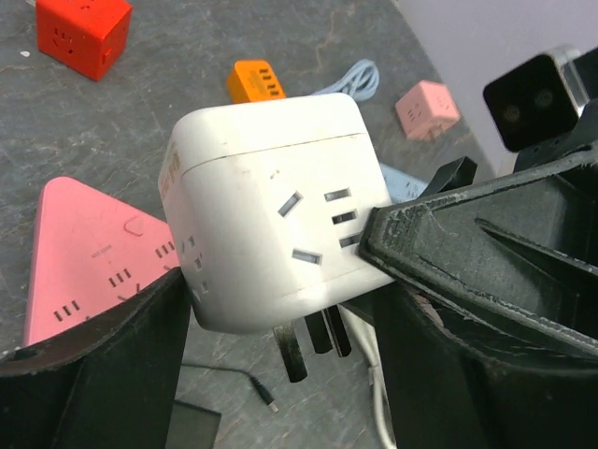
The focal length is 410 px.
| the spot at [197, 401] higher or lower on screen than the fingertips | lower |
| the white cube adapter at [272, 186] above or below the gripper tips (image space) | above |
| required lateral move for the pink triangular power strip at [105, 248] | left |
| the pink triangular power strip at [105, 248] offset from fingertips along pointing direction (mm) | 99 |
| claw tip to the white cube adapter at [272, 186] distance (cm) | 6 |
